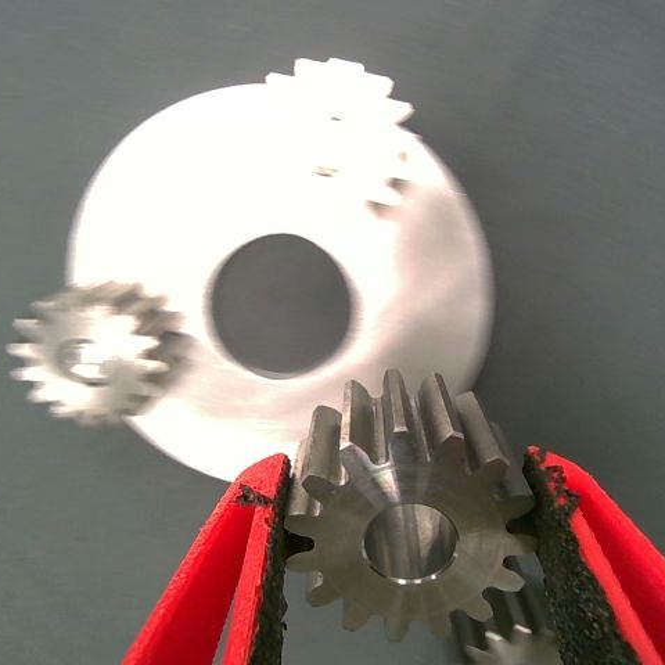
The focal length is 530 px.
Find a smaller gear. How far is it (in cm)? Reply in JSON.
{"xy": [101, 347], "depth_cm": 14.8}
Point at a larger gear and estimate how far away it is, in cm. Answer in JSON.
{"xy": [409, 491], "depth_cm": 8.1}
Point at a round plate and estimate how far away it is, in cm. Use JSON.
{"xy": [204, 180], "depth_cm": 16.5}
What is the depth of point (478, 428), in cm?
8.8
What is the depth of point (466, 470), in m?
0.08
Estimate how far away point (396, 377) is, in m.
0.10
